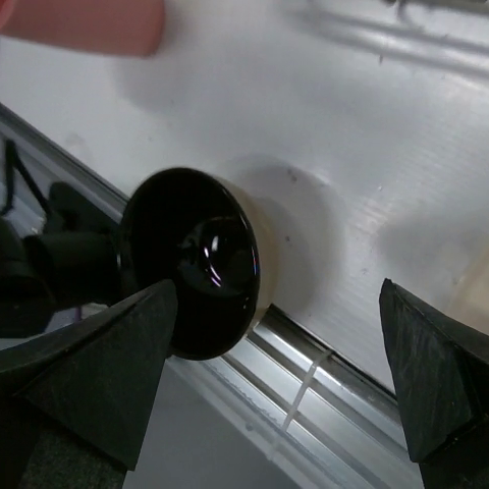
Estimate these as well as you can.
Q1. If I poke the coral-pink cup on its right side, will it slide toward the centre of the photo?
A1. no

Q2. Which way, right or left, would I slide the gripper in a photo edit to move it away from the coral-pink cup?
A2. right

